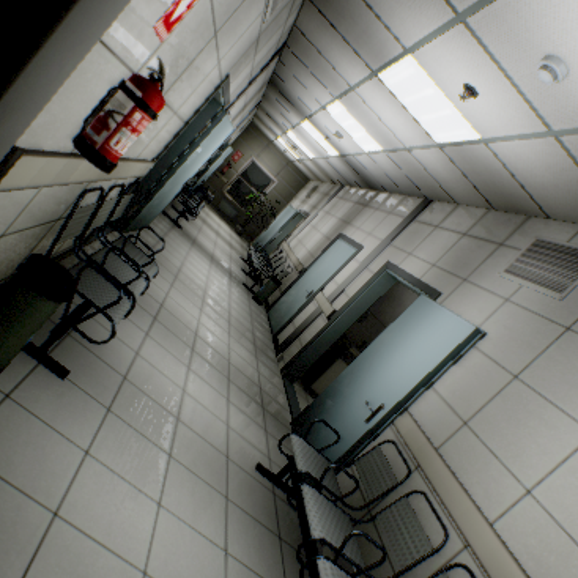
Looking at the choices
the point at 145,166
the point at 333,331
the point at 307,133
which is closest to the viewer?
the point at 145,166

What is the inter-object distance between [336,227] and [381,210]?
1823mm

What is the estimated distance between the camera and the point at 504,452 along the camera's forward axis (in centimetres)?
321

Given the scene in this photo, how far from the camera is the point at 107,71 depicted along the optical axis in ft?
6.28

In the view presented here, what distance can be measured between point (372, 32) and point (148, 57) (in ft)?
9.50

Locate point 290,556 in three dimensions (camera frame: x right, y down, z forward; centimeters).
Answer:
(1, 184, 338)

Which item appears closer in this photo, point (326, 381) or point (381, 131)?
point (381, 131)

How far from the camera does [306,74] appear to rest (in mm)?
7343

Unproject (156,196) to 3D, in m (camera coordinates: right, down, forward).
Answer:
(-1.71, -1.18, 6.49)

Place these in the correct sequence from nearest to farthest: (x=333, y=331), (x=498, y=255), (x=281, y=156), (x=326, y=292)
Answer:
(x=498, y=255)
(x=333, y=331)
(x=326, y=292)
(x=281, y=156)

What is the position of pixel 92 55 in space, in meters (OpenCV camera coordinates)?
(-0.65, -0.76, 1.68)

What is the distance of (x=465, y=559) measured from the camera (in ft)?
9.41

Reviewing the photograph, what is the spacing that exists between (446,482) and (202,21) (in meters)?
3.10

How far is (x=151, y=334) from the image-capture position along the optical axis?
4643 mm

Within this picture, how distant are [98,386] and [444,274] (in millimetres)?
3830

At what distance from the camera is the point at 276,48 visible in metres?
6.48

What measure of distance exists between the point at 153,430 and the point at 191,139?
13.2 feet

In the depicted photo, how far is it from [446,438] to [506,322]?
1129 mm

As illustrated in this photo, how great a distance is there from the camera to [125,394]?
3.42 meters

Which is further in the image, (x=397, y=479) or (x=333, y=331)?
(x=333, y=331)

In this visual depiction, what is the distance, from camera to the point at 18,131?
153cm

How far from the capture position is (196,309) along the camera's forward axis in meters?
6.46
